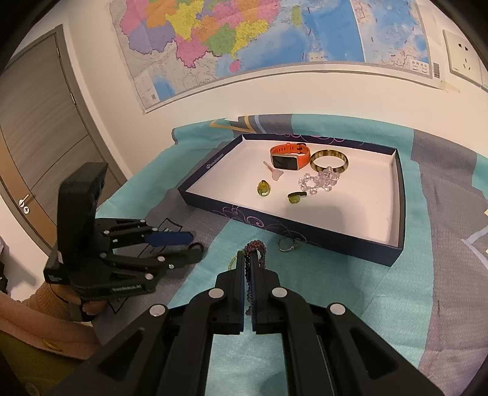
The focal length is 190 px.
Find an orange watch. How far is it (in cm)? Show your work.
Pixel: (290, 156)
Endpoints: (270, 156), (310, 156)
Span in pixels = 310 - 270 = 40 px
Actual span ≈ 6.1 cm
Depth = focal length · actual span / span in pixels = 190 · 6.1 / 40 = 29.0 cm
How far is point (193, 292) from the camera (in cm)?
18.1
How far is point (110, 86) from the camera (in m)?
0.621
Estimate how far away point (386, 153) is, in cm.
22.1
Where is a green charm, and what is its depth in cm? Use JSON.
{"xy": [263, 187], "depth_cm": 25.5}
